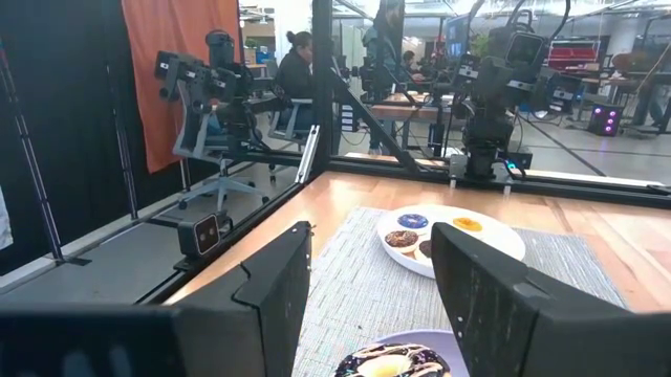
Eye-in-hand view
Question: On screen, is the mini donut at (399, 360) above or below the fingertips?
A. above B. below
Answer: B

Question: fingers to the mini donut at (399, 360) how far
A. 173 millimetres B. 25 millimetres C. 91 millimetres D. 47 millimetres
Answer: A

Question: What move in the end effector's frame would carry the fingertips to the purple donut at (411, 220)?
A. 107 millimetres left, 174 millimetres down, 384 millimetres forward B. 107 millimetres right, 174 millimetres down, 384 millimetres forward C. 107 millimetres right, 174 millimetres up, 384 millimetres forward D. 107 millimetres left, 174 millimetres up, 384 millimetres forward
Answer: B

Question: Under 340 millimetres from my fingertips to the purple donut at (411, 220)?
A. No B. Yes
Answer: A

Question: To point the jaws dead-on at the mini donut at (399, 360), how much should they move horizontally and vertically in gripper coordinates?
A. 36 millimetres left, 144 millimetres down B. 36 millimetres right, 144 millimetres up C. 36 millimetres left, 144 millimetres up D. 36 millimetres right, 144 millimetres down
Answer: D

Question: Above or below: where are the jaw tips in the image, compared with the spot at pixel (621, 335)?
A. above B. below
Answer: A

